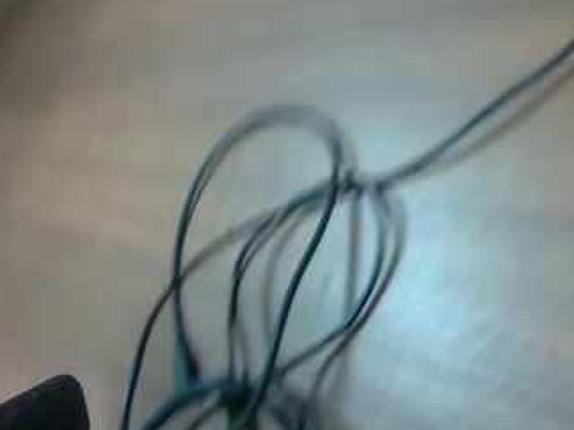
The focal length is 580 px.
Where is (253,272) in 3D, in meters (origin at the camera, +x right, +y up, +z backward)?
(-0.017, -0.031, -0.323)

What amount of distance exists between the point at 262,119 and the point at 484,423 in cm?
22.3

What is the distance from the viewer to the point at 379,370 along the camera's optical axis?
24.8 centimetres

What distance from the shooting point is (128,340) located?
0.382 metres

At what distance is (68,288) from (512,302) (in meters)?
0.347

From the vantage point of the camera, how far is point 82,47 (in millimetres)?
604

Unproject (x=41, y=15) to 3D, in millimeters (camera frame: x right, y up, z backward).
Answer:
(-293, 242, -732)

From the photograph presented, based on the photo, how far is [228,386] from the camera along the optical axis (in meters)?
0.306

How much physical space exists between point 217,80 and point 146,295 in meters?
0.153

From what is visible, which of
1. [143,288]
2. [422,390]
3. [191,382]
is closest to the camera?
[422,390]

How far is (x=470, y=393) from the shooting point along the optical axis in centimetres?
21.6

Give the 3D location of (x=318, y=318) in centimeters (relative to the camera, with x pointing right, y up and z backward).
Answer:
(1.6, -5.0, -28.0)

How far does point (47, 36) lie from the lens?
68.9 cm

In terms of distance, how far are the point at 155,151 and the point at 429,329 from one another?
26.9cm

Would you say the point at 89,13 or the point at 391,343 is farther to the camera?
the point at 89,13

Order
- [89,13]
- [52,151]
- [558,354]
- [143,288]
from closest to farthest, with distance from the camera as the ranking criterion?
[558,354] → [143,288] → [52,151] → [89,13]

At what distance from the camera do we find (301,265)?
11.70 inches

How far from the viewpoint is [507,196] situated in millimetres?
230

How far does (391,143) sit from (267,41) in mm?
146

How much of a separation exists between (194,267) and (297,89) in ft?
0.406

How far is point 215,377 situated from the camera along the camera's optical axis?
1.037 ft

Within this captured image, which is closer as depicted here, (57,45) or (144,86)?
(144,86)

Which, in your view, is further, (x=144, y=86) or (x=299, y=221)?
(x=144, y=86)
